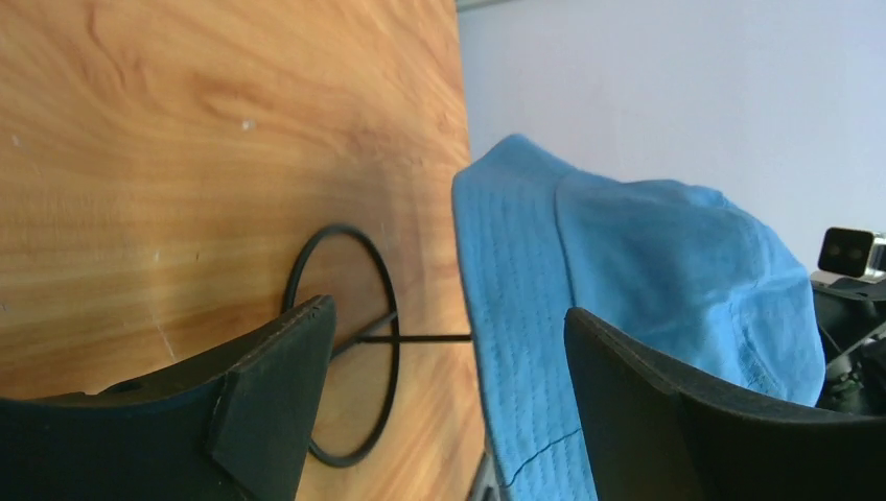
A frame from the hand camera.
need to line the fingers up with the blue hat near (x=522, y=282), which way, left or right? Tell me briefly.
Pretty sure it's right.

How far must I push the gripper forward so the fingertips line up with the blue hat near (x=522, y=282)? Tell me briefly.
Around 2.8 cm to go.

